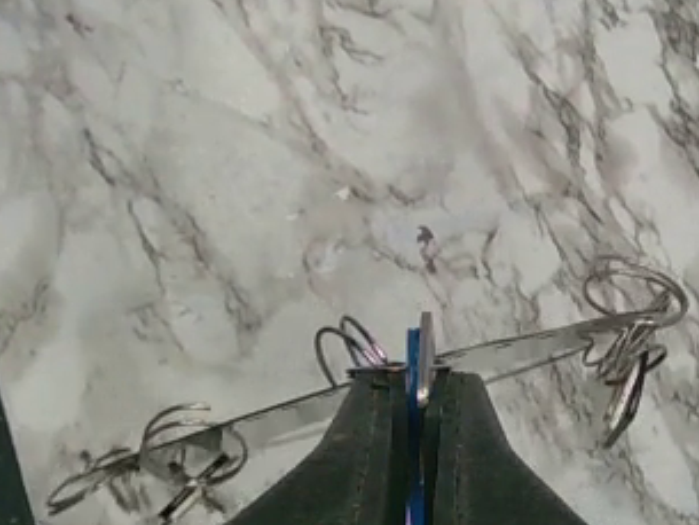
the point at [12, 44] camera depth: 0.454 m
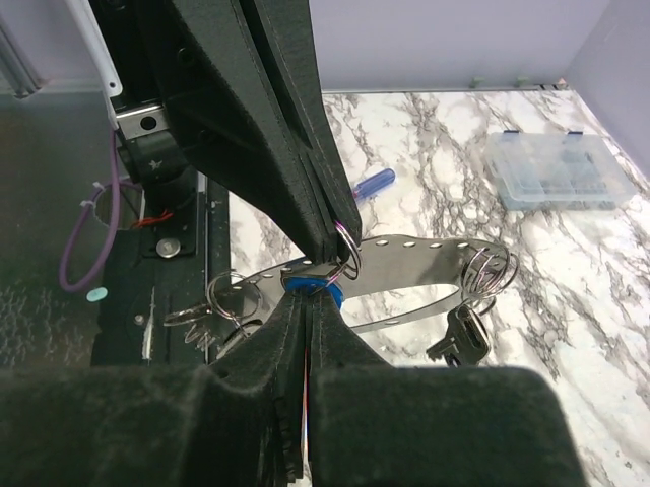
the point at [24, 59] camera depth: 0.644 m
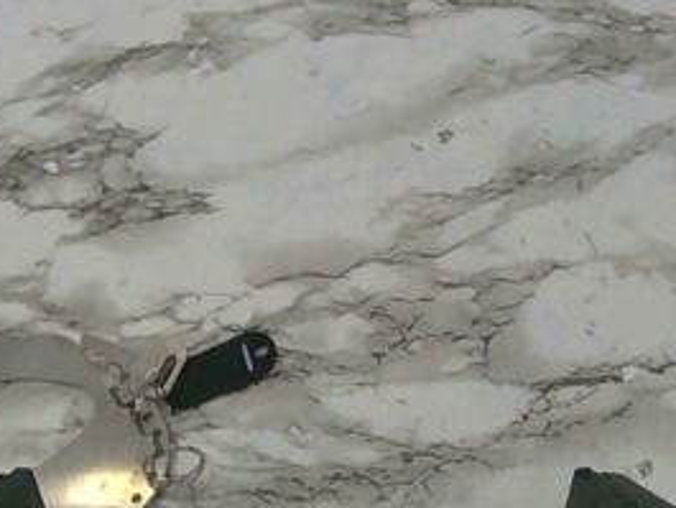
the point at [366, 1] camera depth: 0.488 m
